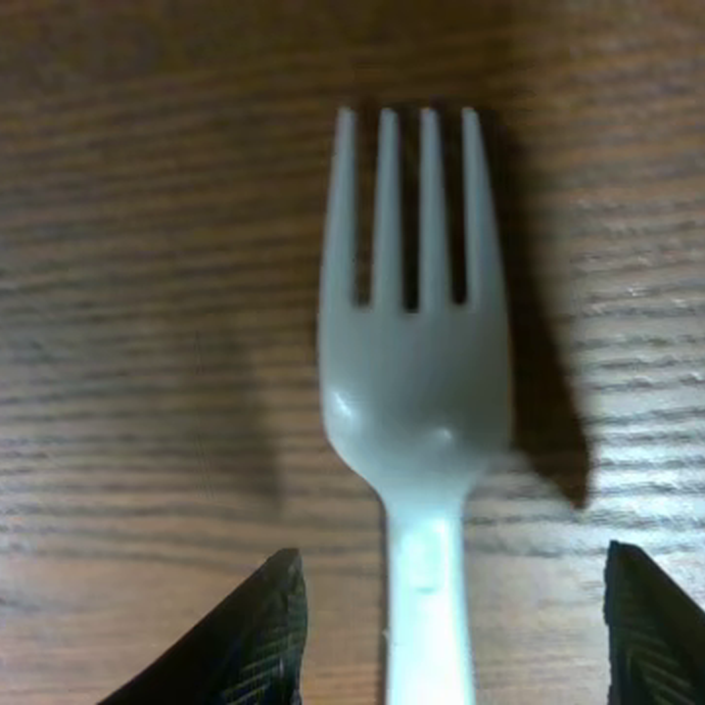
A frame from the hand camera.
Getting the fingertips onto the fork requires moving 0.4 centimeters to the left, 3.3 centimeters up and 0.7 centimeters forward.
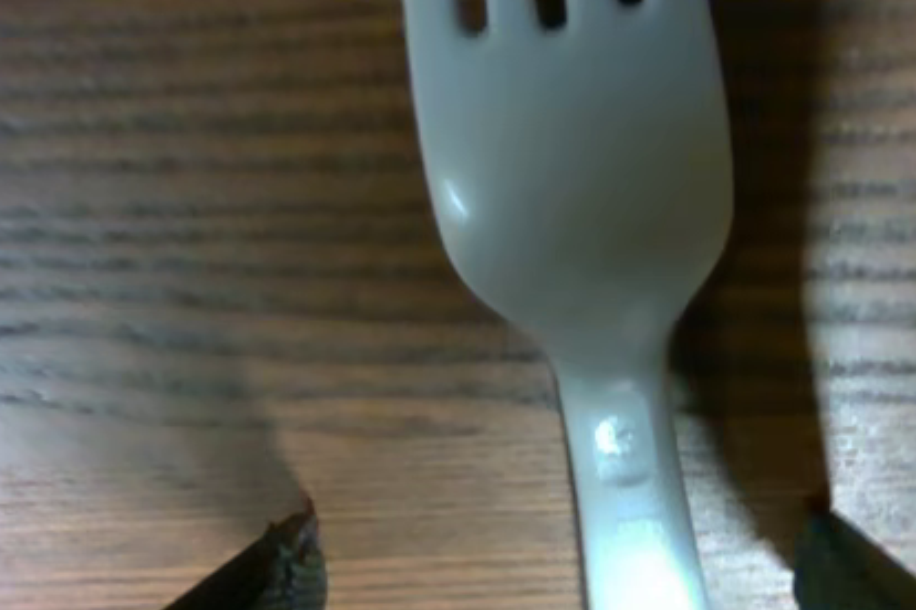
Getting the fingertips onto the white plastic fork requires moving 0.3 centimeters to the right, 5.9 centimeters up and 0.7 centimeters back.
